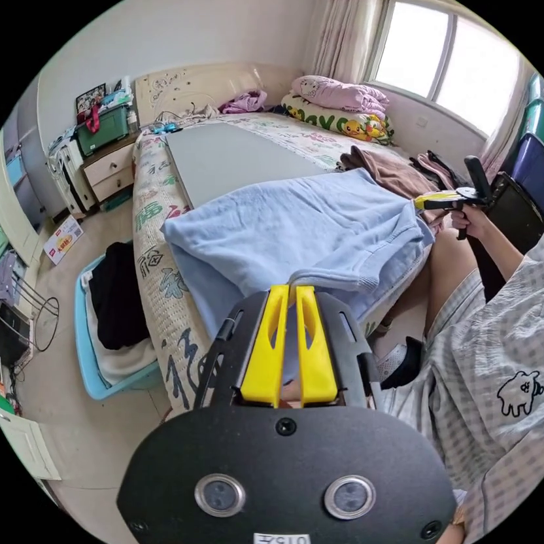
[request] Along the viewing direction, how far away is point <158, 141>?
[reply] 85.0 centimeters
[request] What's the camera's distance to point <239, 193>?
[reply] 31.0 centimeters
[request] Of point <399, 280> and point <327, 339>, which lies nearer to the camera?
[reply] point <327, 339>
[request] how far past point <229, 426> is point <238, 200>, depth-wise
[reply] 26.2 centimeters
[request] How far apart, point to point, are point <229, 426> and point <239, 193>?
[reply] 32.7 centimeters
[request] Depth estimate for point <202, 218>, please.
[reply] 28.7 centimeters
